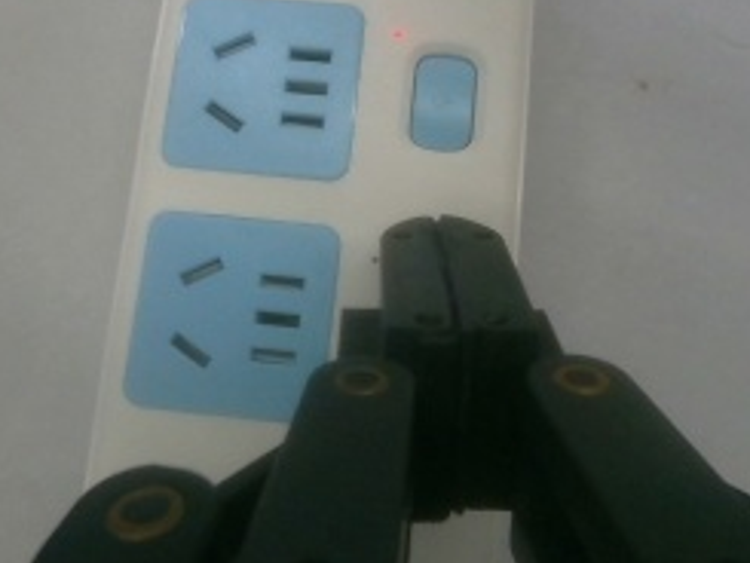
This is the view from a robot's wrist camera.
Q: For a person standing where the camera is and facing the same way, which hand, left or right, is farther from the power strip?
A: right
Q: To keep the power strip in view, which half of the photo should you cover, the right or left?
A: right
